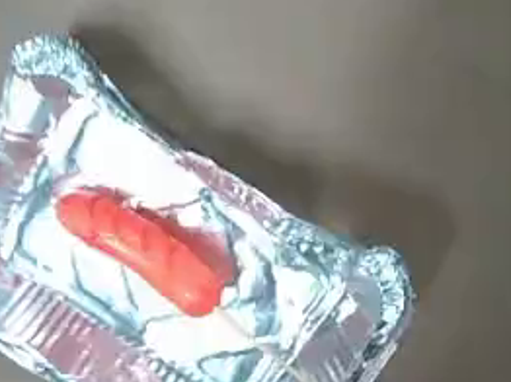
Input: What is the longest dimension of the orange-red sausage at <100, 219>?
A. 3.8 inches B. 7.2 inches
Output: A. 3.8 inches
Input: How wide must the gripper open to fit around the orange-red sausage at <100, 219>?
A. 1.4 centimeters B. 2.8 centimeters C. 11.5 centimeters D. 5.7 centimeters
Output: B. 2.8 centimeters
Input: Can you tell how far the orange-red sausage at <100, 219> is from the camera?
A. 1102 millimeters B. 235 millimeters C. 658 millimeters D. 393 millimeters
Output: D. 393 millimeters
